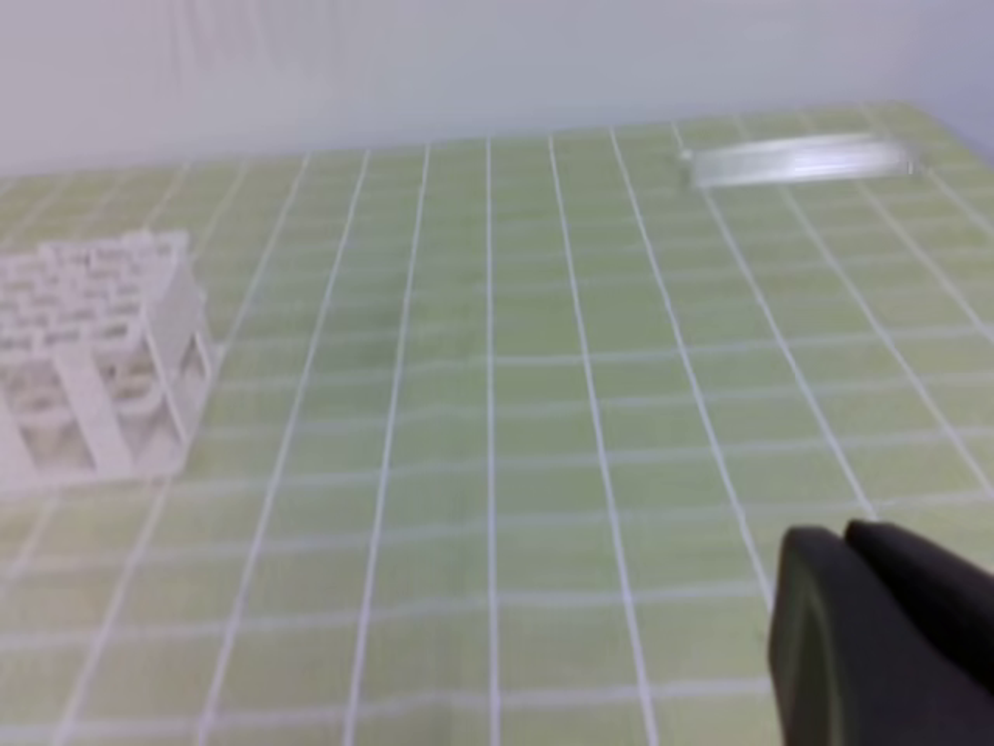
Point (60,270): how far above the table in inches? 2.5
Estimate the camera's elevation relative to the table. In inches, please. 9.7
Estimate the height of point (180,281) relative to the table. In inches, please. 2.3
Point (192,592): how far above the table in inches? 0.0
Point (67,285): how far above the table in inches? 2.4
